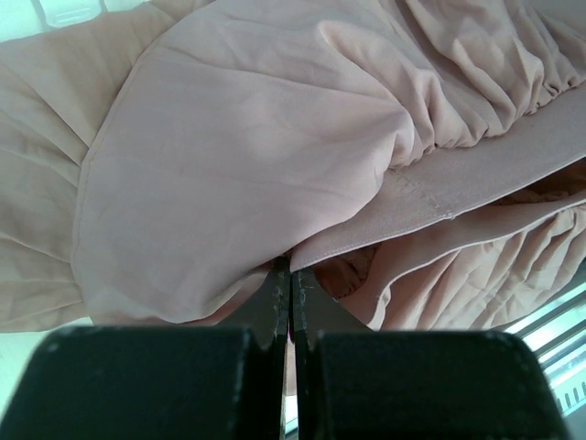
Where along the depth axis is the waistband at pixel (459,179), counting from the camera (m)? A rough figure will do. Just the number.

0.20

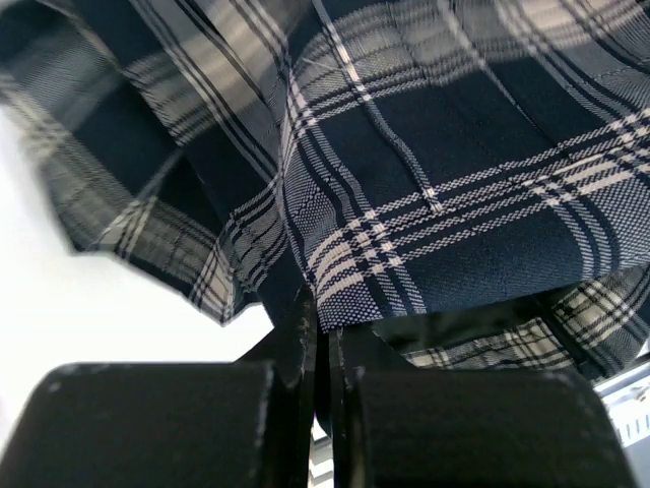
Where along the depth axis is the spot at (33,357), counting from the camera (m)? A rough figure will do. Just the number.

0.24

